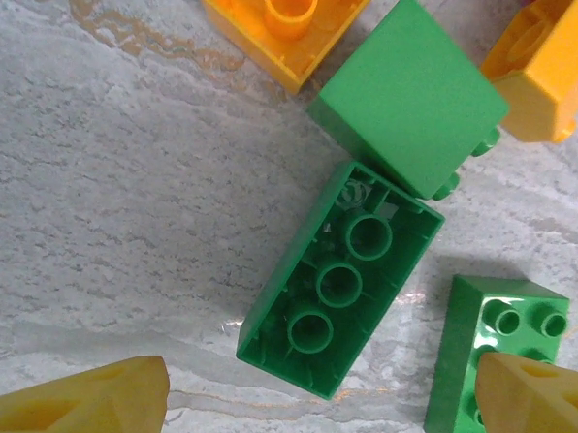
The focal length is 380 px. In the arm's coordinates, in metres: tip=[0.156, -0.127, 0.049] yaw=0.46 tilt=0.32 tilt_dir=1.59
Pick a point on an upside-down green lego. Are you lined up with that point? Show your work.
Upside-down green lego: pixel (339, 281)
Spot straight below the gripper: (311, 344)
Offset right in the picture ≈ 0.009 m
Offset up in the picture ≈ 0.017 m
Picture right, in the arm's axes = (cos(yaw), sin(yaw)) = (cos(0.46), sin(0.46)) = (0.896, 0.444)
Picture up, in the arm's axes = (-sin(yaw), cos(yaw)) = (-0.444, 0.896)
Move = offset right × picture right + offset up × picture up = 0.009 × (0.896, 0.444) + 0.017 × (-0.444, 0.896) = (0.001, 0.019) m
New position = tip + move = (0.156, -0.127) + (0.001, 0.019) = (0.157, -0.108) m
Length of the move = √(0.001² + 0.019²) = 0.019 m
Lined up (within 0.02 m)? 0.019 < 0.02, so yes
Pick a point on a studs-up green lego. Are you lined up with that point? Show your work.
Studs-up green lego: pixel (490, 339)
Spot straight below the gripper: (311, 344)
Offset right in the picture ≈ 0.058 m
Offset up in the picture ≈ -0.004 m
Picture right, in the arm's axes = (cos(yaw), sin(yaw)) = (cos(0.46), sin(0.46)) = (0.896, 0.444)
Picture up, in the arm's axes = (-sin(yaw), cos(yaw)) = (-0.444, 0.896)
Move = offset right × picture right + offset up × picture up = 0.058 × (0.896, 0.444) + (-0.004) × (-0.444, 0.896) = (0.054, 0.022) m
New position = tip + move = (0.156, -0.127) + (0.054, 0.022) = (0.210, -0.105) m
Length of the move = √(0.054² + 0.022²) = 0.058 m
Lined up (within 0.02 m)? 0.058 ≥ 0.02, so no
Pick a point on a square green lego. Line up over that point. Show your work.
Square green lego: pixel (407, 97)
Spot straight below the gripper: (311, 344)
Offset right in the picture ≈ 0.022 m
Offset up in the picture ≈ 0.067 m
Picture right, in the arm's axes = (cos(yaw), sin(yaw)) = (cos(0.46), sin(0.46)) = (0.896, 0.444)
Picture up, in the arm's axes = (-sin(yaw), cos(yaw)) = (-0.444, 0.896)
Move = offset right × picture right + offset up × picture up = 0.022 × (0.896, 0.444) + 0.067 × (-0.444, 0.896) = (-0.010, 0.070) m
New position = tip + move = (0.156, -0.127) + (-0.010, 0.070) = (0.146, -0.057) m
Length of the move = √((-0.010)² + 0.070²) = 0.071 m
Lined up before moving (within 0.02 m)? 0.071 ≥ 0.02, so no
